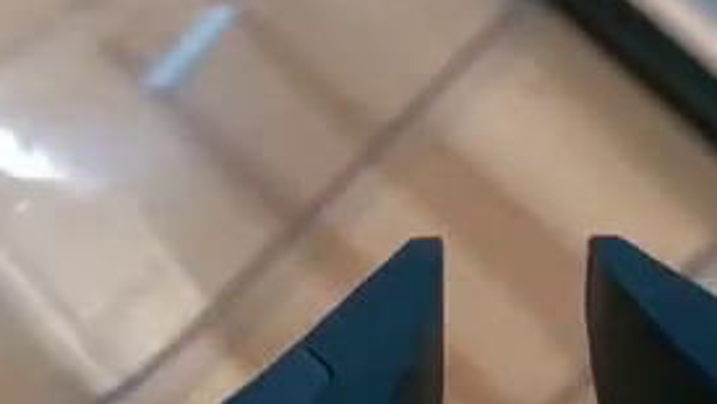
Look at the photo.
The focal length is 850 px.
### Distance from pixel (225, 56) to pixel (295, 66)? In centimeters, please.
2.9 centimeters

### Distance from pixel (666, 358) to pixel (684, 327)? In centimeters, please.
0.3 centimeters

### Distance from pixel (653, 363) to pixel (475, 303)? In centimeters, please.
23.8 centimeters

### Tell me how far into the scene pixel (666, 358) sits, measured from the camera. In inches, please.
3.0 inches

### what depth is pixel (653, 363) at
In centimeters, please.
8.0 centimeters

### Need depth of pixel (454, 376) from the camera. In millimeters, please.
310 millimeters

